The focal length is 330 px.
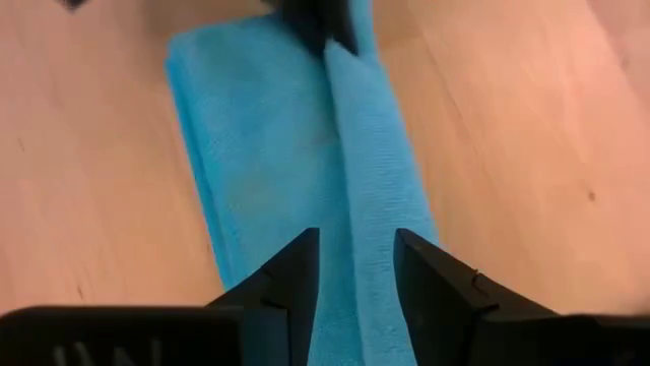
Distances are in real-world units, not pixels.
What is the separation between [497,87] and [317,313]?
15.1cm

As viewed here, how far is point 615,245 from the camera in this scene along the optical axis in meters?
0.169

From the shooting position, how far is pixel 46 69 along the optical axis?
0.551 ft

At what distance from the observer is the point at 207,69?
0.547 ft

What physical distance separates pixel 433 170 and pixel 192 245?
0.127 metres

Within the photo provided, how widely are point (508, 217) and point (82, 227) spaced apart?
21.3cm

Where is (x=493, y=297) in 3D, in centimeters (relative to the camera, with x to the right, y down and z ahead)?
(3.1, 2.1, 6.1)

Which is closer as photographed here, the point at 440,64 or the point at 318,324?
the point at 318,324

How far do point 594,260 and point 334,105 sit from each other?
0.512 ft

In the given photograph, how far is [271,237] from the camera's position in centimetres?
16.1

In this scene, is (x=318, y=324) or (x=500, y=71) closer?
(x=318, y=324)

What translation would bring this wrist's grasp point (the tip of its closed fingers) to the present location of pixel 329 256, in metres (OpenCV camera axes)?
(-0.009, 0.015, 0.052)

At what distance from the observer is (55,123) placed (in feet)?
0.540

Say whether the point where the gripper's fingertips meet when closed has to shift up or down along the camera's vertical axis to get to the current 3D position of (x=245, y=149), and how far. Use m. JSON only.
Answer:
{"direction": "up", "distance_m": 0.037}

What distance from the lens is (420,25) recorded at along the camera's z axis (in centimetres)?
17.9

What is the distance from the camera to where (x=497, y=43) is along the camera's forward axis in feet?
0.591

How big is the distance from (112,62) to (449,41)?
0.180 meters

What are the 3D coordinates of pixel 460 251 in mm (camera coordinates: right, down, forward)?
(67, 33, 165)

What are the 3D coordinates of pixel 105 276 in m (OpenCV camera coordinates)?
(-0.107, 0.043, 0.156)

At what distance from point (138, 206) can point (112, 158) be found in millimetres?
29

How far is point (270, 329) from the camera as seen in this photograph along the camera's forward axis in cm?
4.7

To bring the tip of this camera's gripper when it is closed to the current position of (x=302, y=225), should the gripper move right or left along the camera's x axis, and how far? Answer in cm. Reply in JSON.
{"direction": "left", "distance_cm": 2.3}

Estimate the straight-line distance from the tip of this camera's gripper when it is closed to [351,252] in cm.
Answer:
5.4

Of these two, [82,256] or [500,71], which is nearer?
[82,256]

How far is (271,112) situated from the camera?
0.551 feet
